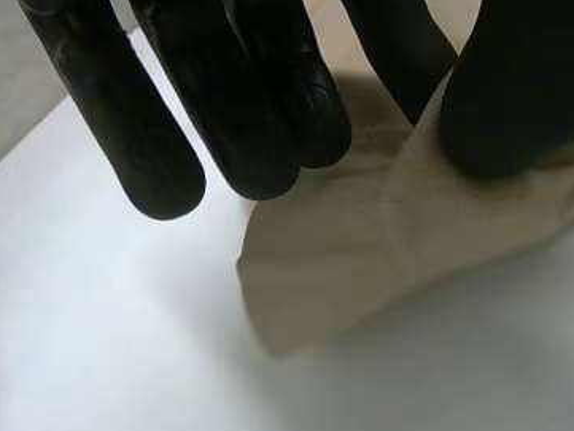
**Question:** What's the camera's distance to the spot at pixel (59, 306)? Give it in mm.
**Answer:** Roughly 267 mm from the viewpoint.

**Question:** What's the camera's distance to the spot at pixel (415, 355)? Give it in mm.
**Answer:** Roughly 141 mm from the viewpoint.

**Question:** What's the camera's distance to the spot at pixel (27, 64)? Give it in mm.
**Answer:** Roughly 542 mm from the viewpoint.

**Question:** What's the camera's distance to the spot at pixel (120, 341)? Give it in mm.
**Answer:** Roughly 221 mm from the viewpoint.

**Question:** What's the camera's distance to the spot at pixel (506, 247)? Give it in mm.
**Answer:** Roughly 144 mm from the viewpoint.

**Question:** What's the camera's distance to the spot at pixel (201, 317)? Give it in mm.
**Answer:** Roughly 201 mm from the viewpoint.

